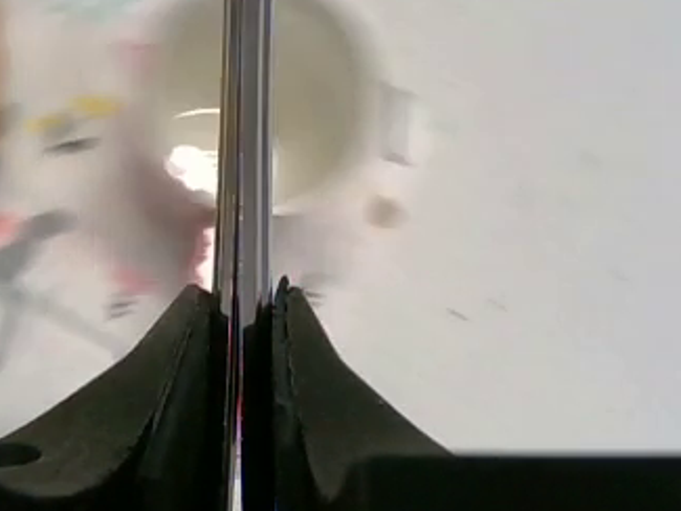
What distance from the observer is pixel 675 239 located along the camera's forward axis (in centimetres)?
43.9

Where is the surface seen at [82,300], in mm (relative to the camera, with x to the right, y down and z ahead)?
(-108, 19, 339)

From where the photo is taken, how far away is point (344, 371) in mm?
104

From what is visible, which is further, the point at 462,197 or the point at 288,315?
the point at 462,197

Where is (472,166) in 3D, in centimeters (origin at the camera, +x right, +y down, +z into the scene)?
(6.4, -4.4, 40.5)

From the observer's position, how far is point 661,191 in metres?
0.439

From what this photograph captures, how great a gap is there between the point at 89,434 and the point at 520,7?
39.0 cm

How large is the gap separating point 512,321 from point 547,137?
0.314 feet

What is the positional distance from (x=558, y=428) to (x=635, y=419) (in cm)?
4.4

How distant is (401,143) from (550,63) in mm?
96

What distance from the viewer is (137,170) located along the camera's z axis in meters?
0.352

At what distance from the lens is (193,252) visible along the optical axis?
35.6 cm

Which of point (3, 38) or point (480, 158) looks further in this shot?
point (480, 158)

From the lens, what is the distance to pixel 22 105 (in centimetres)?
33.9

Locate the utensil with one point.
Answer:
(242, 15)

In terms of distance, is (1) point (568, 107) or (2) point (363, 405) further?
(1) point (568, 107)

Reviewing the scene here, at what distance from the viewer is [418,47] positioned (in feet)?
1.321

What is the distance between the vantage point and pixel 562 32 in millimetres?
430
